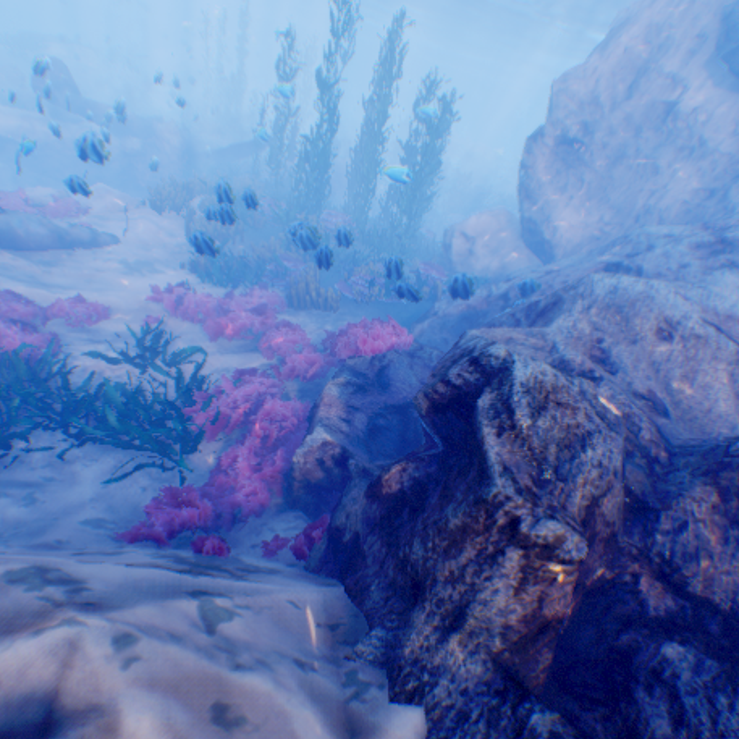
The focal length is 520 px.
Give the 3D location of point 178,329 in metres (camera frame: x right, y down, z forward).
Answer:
(-4.37, -0.88, 11.95)

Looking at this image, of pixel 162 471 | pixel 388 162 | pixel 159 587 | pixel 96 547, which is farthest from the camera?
pixel 388 162

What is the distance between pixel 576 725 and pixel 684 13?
18.7m

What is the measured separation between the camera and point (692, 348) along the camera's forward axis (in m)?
6.73

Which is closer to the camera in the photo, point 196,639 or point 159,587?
point 196,639

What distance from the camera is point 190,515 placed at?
614cm

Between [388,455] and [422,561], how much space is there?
12.1ft

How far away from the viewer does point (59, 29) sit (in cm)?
5578

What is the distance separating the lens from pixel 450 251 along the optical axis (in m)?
17.7

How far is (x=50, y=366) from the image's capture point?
342 inches

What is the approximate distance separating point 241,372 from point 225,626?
688 centimetres

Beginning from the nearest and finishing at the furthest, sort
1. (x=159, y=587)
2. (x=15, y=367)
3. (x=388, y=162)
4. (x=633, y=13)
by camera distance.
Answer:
1. (x=159, y=587)
2. (x=15, y=367)
3. (x=633, y=13)
4. (x=388, y=162)

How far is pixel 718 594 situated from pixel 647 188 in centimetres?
1404

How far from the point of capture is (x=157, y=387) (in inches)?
384

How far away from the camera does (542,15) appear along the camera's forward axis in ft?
117

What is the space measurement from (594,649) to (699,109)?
1575cm

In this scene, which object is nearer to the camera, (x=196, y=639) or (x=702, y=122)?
(x=196, y=639)

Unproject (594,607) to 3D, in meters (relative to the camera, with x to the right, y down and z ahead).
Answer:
(1.89, 2.00, 4.21)

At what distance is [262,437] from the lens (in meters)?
8.35

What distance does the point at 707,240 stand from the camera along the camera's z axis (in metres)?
10.2

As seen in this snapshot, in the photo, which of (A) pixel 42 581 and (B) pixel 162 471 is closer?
(A) pixel 42 581

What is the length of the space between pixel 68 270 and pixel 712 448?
14282 millimetres

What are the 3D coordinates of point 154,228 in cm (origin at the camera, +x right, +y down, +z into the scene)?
(-714, -460, 1755)
